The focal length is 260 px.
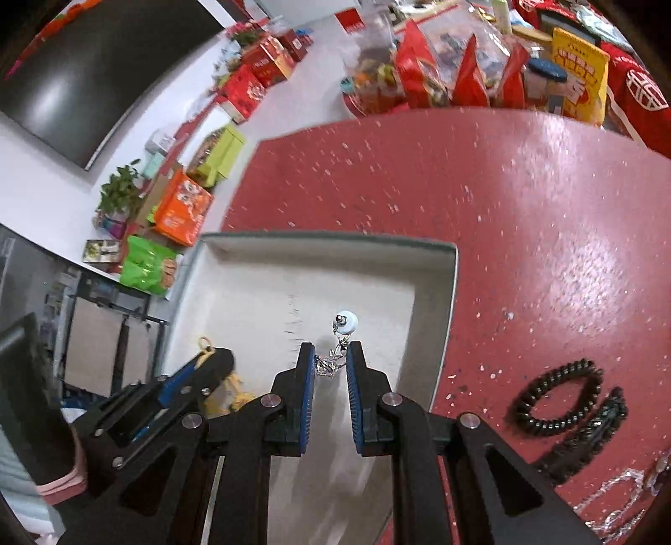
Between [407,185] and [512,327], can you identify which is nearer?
[512,327]

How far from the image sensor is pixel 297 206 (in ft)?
0.742

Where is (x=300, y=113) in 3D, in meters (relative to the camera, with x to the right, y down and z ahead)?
(-0.168, -1.034, 1.289)

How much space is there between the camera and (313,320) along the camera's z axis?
0.176 meters

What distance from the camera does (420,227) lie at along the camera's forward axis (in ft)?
0.563

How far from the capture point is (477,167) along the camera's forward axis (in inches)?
6.51

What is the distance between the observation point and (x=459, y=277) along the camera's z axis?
15.0 cm

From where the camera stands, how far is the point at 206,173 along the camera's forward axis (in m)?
1.239

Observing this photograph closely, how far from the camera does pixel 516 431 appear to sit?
0.103 m

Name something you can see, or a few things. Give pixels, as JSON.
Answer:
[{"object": "silver chain", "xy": [617, 491]}, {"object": "shallow white box", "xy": [451, 285]}]

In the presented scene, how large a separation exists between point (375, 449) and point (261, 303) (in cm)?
15.5

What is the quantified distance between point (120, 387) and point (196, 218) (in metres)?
0.952

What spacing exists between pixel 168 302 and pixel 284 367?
130.1cm

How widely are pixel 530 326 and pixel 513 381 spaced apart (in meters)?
0.035

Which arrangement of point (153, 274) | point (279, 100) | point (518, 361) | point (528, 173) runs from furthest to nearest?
point (279, 100), point (153, 274), point (528, 173), point (518, 361)

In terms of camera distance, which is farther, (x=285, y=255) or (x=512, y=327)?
(x=285, y=255)

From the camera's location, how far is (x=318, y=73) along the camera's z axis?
1.456 meters

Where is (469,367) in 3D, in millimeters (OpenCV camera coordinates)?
(83, 48, 130)
